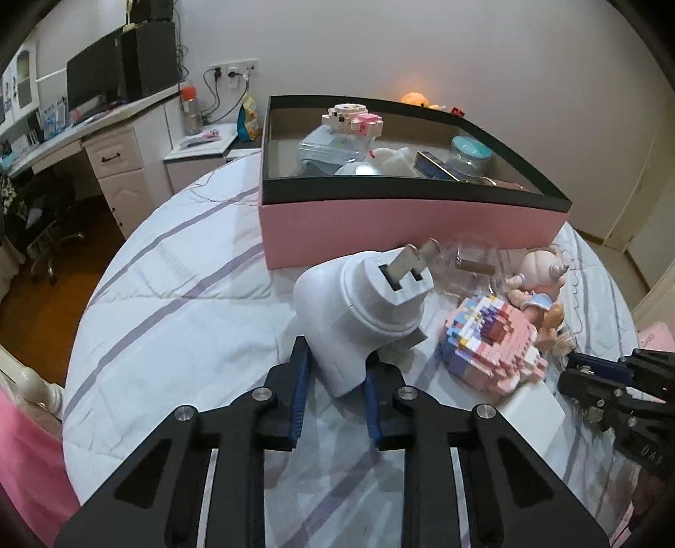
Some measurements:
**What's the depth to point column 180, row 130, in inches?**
36.6 in.

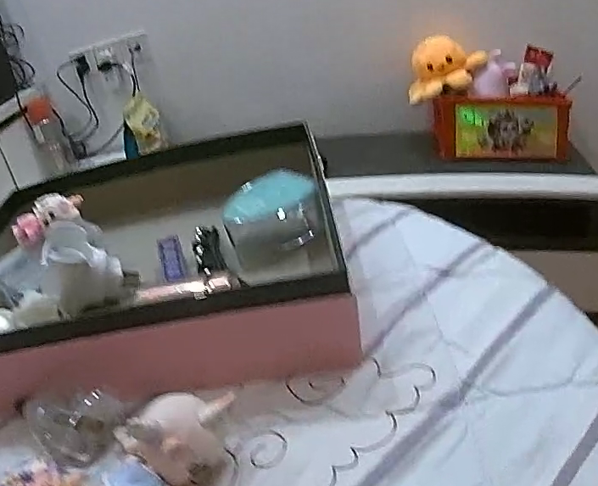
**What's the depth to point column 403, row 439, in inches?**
8.5 in.

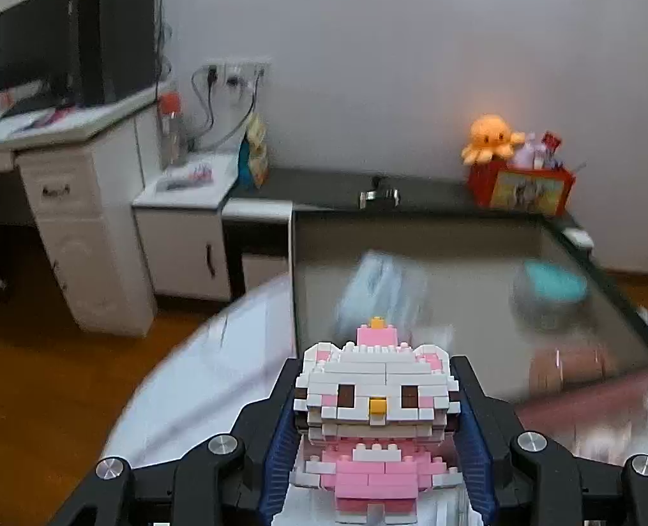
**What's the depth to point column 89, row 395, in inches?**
39.9 in.

